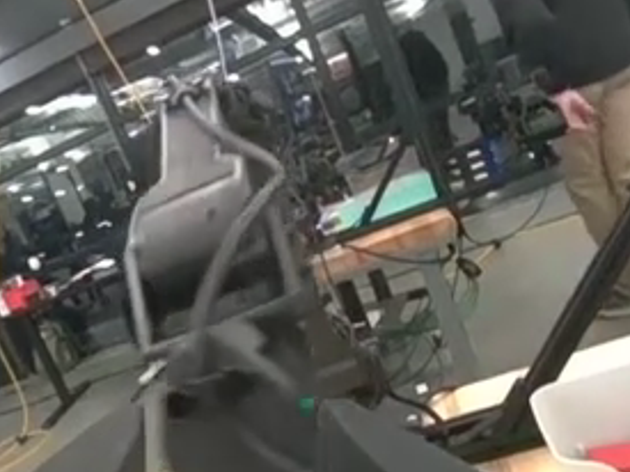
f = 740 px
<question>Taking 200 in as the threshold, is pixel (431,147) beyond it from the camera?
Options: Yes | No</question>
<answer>No</answer>
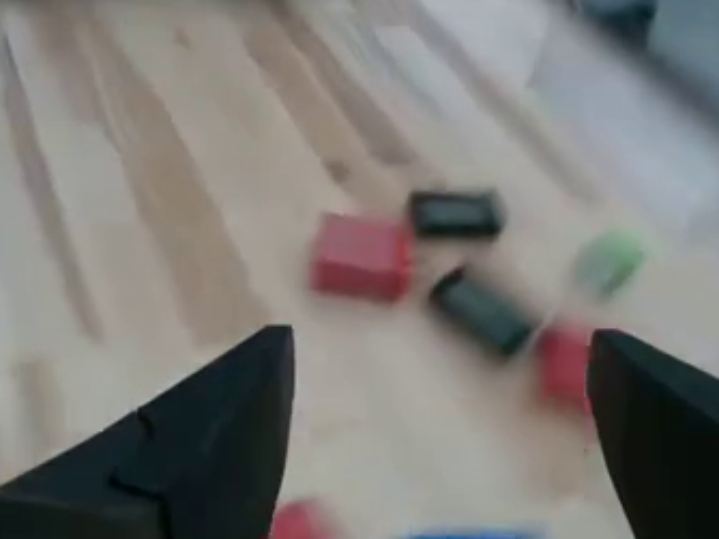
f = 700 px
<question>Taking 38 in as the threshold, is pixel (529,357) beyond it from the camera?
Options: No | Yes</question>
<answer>No</answer>
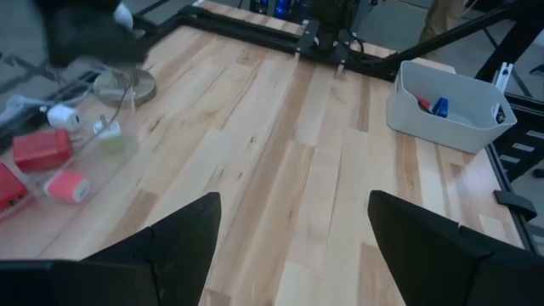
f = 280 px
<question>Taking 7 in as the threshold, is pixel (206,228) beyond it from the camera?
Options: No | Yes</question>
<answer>No</answer>
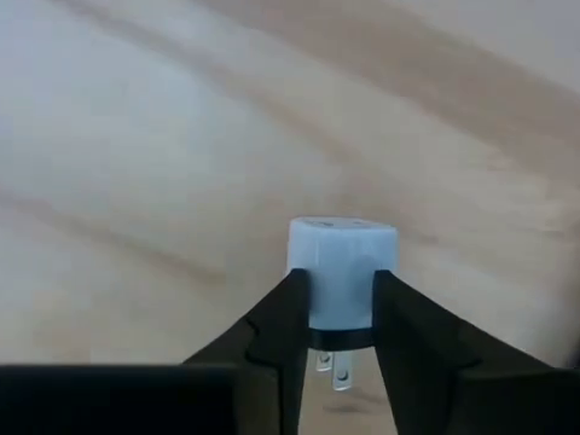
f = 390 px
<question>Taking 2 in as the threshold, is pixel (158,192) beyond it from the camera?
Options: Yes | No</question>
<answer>Yes</answer>
